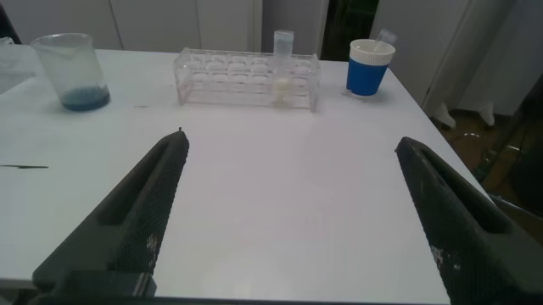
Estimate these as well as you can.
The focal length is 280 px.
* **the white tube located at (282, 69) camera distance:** 0.460 metres
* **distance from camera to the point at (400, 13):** 1.347 metres
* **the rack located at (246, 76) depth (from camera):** 0.469 metres
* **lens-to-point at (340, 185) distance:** 0.341 metres
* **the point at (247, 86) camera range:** 0.471 metres
